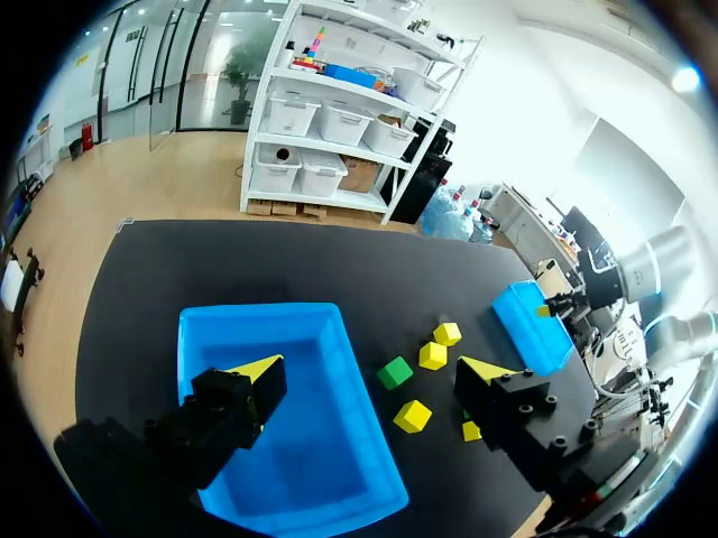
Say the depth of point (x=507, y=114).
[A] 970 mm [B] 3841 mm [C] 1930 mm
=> [C]
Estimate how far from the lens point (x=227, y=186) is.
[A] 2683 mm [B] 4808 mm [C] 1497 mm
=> [C]
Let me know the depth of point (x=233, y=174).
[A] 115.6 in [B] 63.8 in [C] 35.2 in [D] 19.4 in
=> [B]
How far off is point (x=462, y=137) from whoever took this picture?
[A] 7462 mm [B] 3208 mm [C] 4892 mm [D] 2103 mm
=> [D]
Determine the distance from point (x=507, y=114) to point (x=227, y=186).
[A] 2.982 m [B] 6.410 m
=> [A]
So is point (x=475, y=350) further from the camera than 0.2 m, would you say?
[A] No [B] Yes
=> [B]
